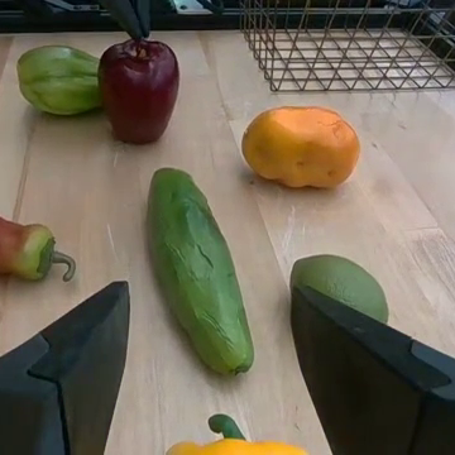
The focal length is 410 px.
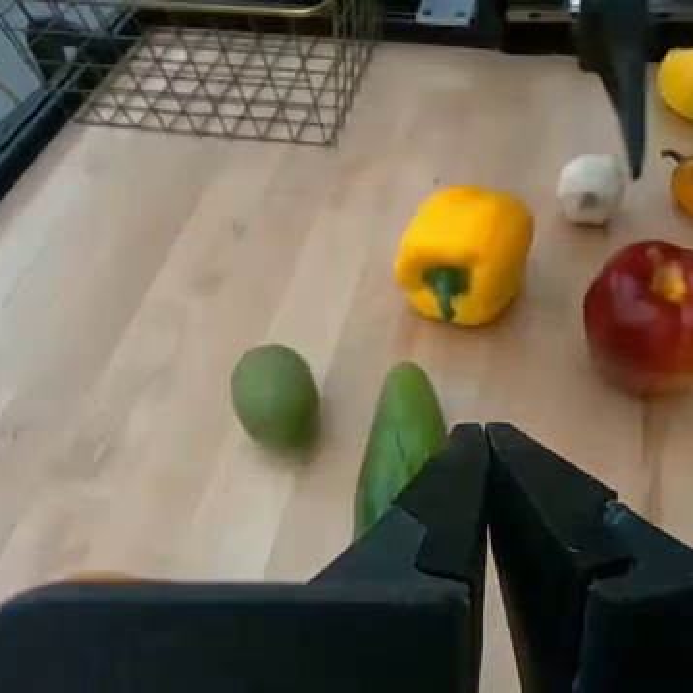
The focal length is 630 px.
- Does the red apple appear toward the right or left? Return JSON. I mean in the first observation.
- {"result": "left"}
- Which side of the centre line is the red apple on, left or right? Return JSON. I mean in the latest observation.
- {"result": "right"}
